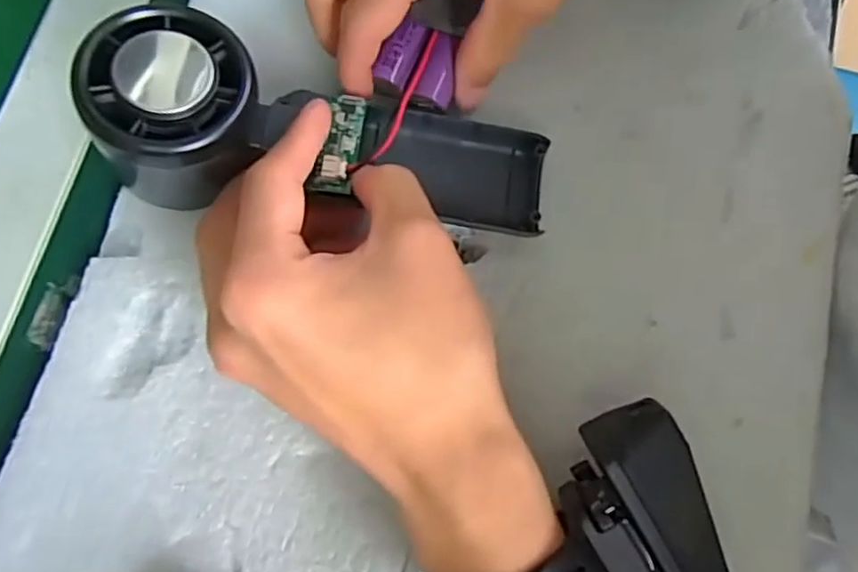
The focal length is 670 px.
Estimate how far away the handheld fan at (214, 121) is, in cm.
24.3
